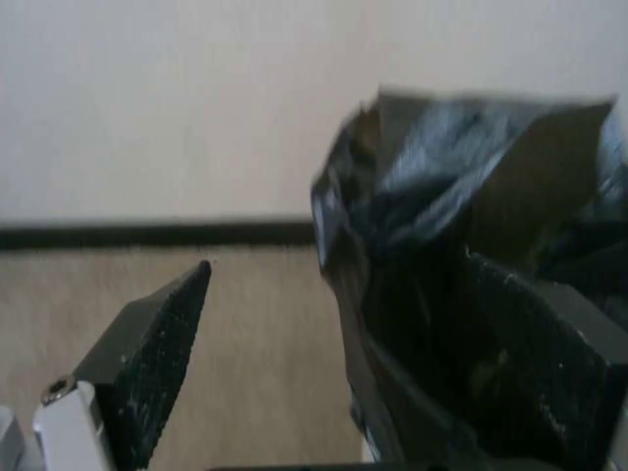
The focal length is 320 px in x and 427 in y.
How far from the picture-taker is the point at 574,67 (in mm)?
508

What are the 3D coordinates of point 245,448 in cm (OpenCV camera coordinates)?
(-8.9, 20.8, 42.0)

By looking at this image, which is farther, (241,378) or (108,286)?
(108,286)

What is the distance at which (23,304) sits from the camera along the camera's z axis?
0.571m

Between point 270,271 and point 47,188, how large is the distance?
0.416 meters

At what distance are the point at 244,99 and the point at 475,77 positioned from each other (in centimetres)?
37.3

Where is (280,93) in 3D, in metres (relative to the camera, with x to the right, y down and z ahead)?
(-0.051, -0.173, 0.504)

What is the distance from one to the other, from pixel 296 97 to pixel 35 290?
55.6 cm

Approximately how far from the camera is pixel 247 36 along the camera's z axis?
45.6 centimetres

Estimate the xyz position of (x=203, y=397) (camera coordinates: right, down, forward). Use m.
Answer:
(-0.160, 0.173, 0.462)

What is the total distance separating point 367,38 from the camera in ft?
1.537

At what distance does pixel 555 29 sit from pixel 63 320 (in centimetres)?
87.6

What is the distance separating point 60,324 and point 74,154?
0.728 ft

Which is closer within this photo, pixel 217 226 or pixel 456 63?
pixel 456 63

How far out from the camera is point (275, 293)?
23.23 inches

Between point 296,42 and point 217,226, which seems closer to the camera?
point 296,42

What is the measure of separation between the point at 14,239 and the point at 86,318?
0.242 meters

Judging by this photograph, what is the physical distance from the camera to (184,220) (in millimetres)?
621

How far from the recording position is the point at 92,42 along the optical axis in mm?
447

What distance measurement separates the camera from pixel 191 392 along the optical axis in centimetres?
46.7

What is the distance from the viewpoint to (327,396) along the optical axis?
469mm
